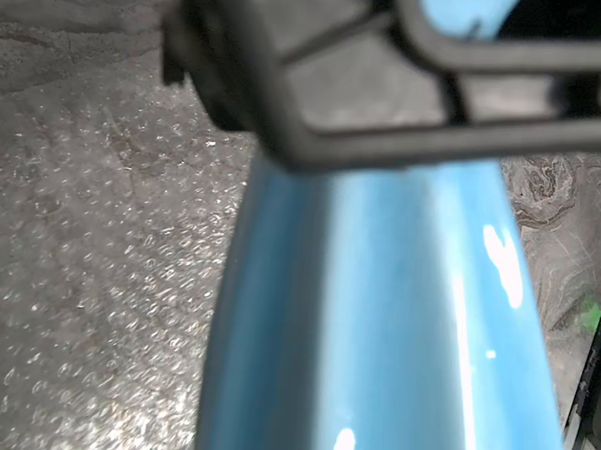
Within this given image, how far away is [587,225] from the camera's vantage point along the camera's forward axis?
1.346ft

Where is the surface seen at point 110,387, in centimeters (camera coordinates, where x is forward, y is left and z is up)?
(22.5, 8.3, -6.9)

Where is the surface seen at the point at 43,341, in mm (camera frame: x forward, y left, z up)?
(222, 109, -47)

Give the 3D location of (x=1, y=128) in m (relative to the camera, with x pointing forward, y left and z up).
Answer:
(0.245, 0.139, 0.044)

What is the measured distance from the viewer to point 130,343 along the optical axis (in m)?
0.234

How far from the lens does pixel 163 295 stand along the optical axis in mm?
245

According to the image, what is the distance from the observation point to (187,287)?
0.251m

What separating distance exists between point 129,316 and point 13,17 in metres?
0.159

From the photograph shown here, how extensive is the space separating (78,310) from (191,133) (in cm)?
10.7

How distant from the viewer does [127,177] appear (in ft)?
0.846

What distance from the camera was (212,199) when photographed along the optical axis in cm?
27.1

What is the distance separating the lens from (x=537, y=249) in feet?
1.210

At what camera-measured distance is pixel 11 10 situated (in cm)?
26.5

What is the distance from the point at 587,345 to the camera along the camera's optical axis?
35.4 cm

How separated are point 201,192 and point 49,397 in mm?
113
